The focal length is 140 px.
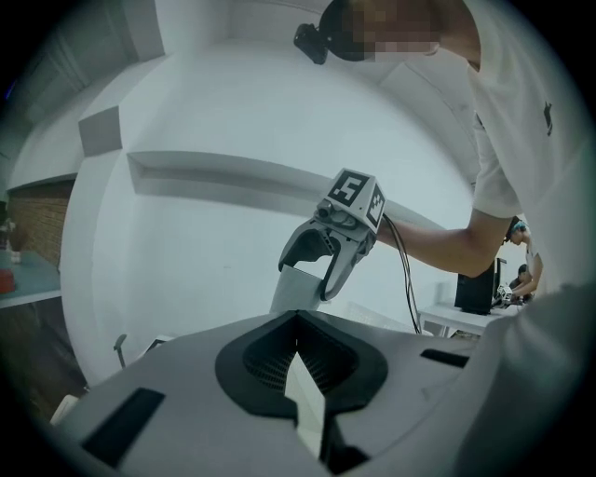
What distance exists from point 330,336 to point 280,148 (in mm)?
649

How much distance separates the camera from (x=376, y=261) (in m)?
0.797

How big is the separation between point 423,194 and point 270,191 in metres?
1.103

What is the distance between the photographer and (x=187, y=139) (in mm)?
434

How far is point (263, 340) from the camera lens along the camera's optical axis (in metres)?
0.068

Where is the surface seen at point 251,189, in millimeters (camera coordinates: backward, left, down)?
(-641, 222, -232)

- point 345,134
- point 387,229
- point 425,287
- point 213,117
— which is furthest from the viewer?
point 425,287

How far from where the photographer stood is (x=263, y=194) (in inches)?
25.70

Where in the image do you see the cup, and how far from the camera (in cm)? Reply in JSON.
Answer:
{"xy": [296, 289], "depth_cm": 19.4}

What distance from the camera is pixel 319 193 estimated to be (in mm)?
731

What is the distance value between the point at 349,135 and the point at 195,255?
1018 mm

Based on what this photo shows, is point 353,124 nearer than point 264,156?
No

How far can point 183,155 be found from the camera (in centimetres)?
45.2

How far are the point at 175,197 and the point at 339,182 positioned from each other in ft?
2.446

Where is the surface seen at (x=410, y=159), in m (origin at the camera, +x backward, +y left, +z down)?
(-0.852, -0.883, -0.614)

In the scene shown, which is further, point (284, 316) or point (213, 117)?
point (213, 117)

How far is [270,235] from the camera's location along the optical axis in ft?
2.123

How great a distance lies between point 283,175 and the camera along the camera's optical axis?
609 millimetres
